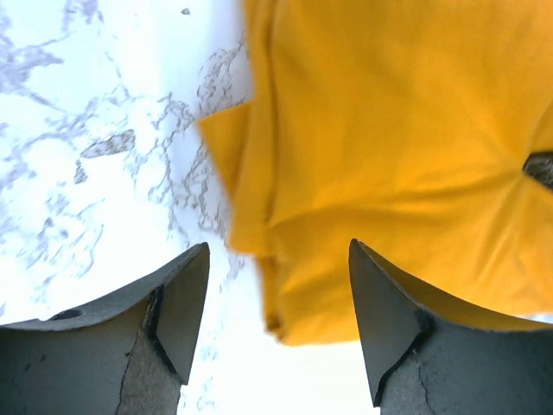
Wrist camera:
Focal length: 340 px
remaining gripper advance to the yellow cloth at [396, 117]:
6 centimeters
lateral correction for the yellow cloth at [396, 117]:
Right
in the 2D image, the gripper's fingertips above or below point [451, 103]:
Below
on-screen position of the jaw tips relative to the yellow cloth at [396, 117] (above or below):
Below
